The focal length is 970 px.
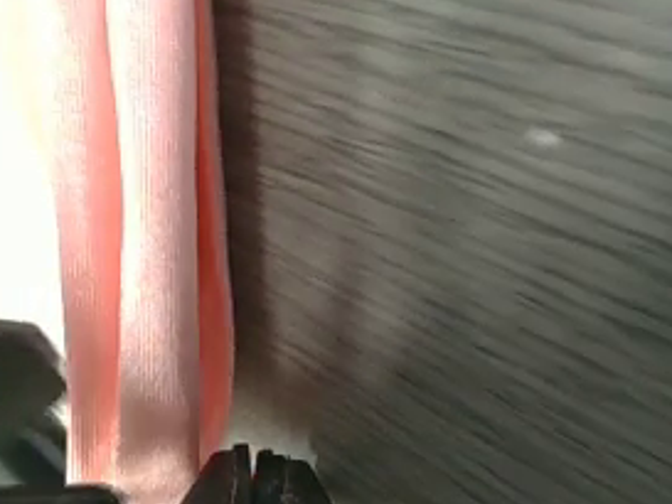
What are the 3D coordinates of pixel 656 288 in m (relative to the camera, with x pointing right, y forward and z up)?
(0.030, 0.094, -0.004)

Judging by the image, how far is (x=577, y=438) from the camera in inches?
4.18

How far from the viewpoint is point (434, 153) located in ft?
0.359

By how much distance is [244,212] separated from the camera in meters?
0.140

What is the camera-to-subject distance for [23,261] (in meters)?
0.196

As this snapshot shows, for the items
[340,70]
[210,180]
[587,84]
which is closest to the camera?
[587,84]

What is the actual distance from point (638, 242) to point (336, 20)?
0.044m

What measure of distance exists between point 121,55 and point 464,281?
0.057 meters

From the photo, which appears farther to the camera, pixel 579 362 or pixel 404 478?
pixel 404 478

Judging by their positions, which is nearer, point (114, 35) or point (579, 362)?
point (579, 362)

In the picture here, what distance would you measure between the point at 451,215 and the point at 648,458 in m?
0.034

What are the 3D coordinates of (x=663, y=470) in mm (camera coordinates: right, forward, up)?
(34, 99, -23)

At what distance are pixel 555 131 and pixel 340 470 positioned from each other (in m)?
0.066

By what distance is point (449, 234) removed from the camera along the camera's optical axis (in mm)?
112

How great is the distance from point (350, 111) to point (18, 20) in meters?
0.079

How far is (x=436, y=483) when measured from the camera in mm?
126

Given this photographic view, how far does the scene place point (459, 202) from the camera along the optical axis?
0.109 metres

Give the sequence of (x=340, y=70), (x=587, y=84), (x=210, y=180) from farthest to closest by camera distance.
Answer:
(x=210, y=180) > (x=340, y=70) > (x=587, y=84)

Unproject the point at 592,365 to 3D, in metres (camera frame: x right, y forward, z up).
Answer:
(0.027, 0.102, -0.012)

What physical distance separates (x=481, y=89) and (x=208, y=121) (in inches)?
1.80

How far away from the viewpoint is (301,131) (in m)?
0.125

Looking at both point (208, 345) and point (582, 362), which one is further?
point (208, 345)

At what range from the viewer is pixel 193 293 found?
14.2 cm
